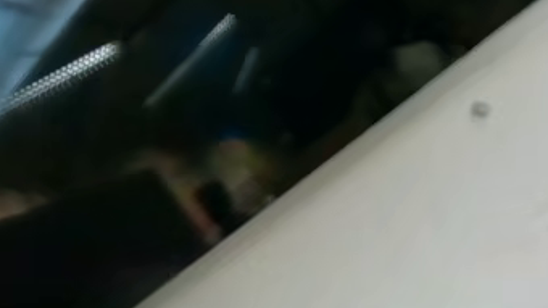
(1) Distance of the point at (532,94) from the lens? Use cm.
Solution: ~57.7 cm
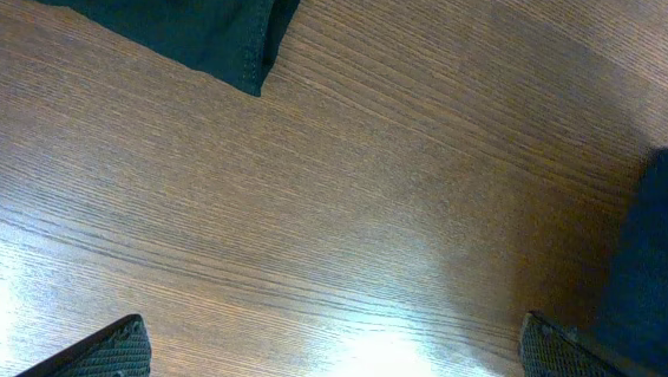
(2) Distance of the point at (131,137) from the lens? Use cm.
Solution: ~26.1 cm
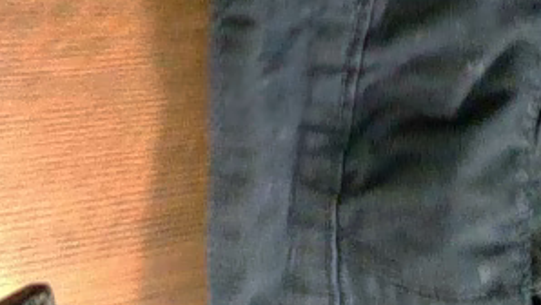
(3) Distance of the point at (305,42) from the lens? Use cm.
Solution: ~15.5 cm
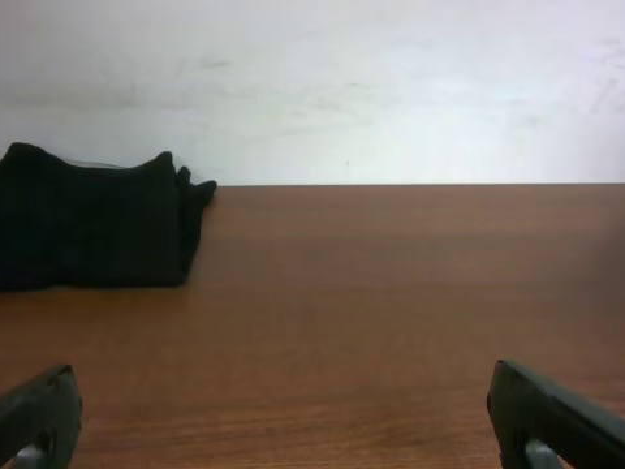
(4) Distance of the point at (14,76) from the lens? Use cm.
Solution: ~51.9 cm
